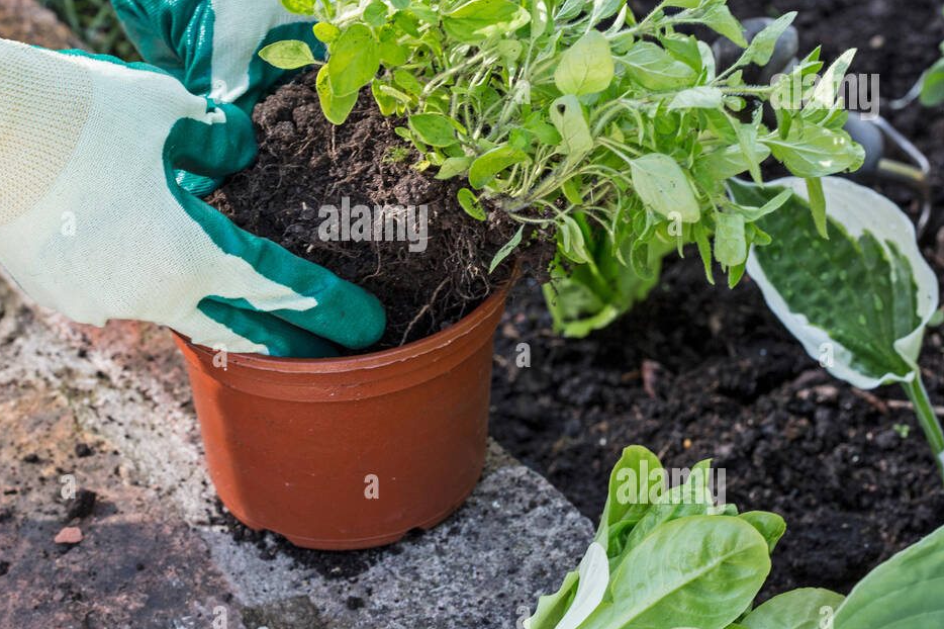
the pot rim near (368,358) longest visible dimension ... 5.0 inches.
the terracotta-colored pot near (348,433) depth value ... 28.8 inches.
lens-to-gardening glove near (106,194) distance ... 26.9 inches.
